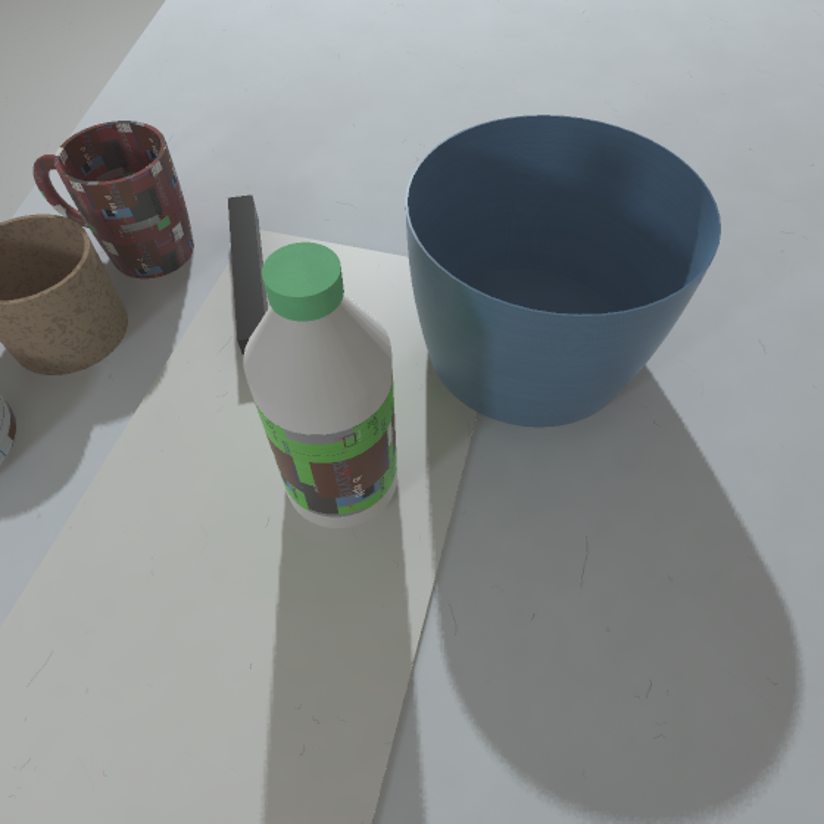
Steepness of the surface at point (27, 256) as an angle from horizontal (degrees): 89 deg
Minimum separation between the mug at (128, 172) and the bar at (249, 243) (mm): 29 millimeters
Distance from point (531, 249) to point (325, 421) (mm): 256 millimeters
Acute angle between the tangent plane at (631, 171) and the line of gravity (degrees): 3 deg
